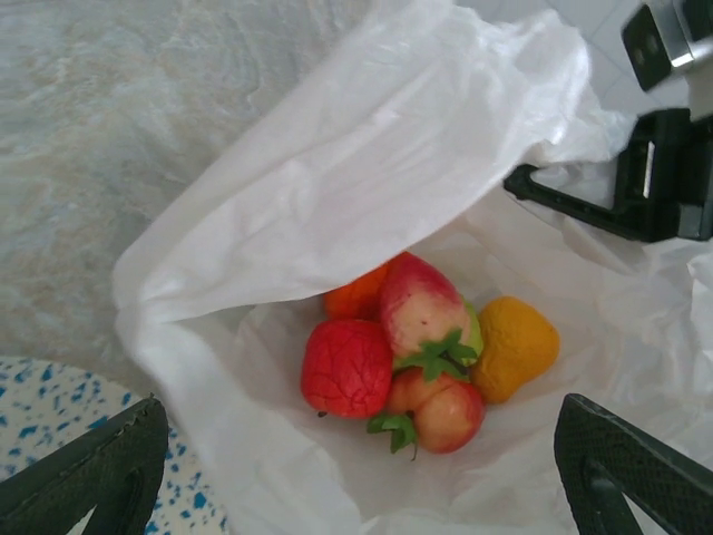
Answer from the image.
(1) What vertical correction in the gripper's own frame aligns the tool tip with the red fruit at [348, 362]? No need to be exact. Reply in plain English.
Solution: The up/down offset of the red fruit at [348, 362] from the tool axis, in the gripper's frame, is 4 inches down.
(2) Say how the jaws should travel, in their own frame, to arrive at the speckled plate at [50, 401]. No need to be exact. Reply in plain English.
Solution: In the end effector's own frame, reaching the speckled plate at [50, 401] takes a move of 7 inches left, 4 inches down and 4 inches forward.
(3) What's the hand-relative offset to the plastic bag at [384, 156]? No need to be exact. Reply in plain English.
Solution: Your fingertips get to the plastic bag if you move the hand 0 inches right, 2 inches up and 2 inches forward.
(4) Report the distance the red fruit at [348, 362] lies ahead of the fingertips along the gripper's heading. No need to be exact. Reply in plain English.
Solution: Along where the gripper points, the separation between its tips and the red fruit at [348, 362] is 5 inches.
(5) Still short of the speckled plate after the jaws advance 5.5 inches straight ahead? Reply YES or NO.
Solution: NO
